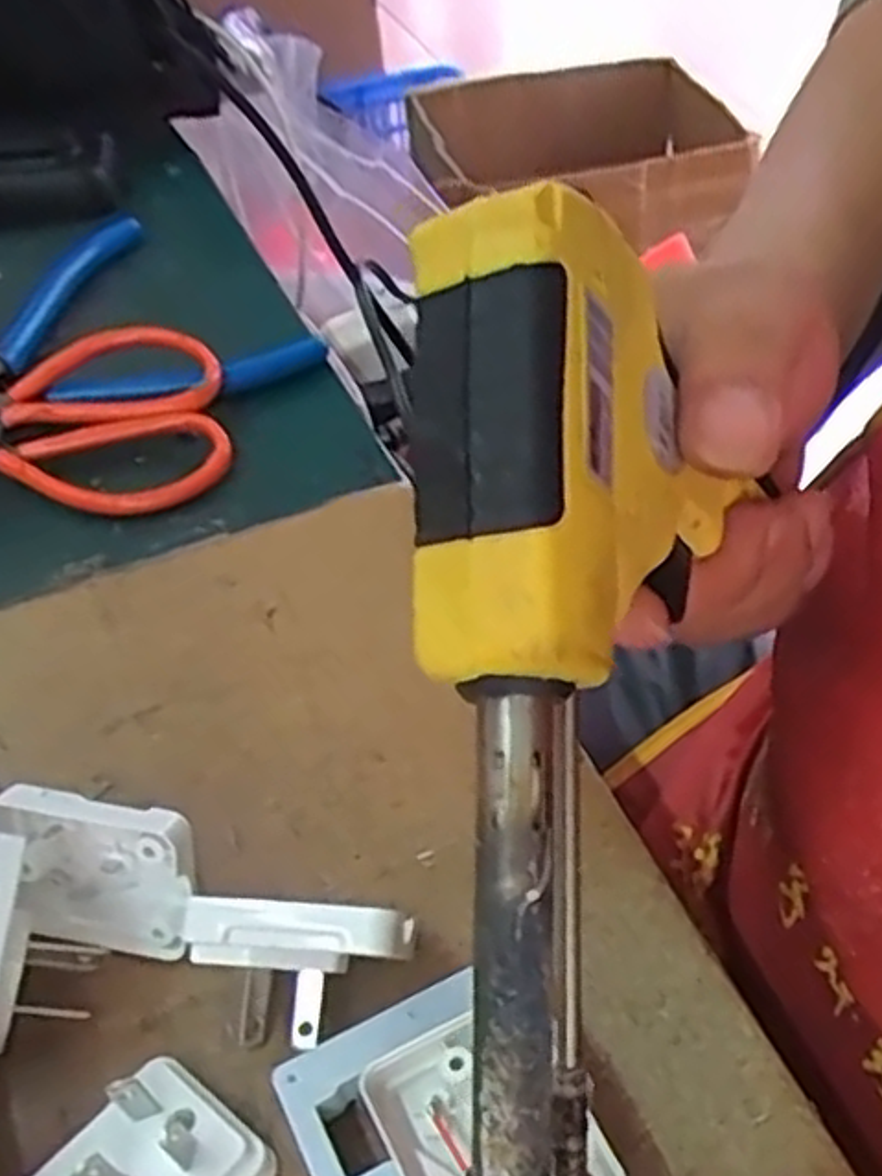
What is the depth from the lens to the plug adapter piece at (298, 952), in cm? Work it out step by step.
Opposite edges: (183, 936), (412, 952)
Physical span across the line of sight ~ 5.2 cm
Span in the image = sqrt((412 - 183)**2 + (952 - 936)**2) = 230 px
Focal length ~ 1070 px
Distance from the camera = focal length * physical span / span in the image = 1070 * 5.2 / 230 = 24.2 cm
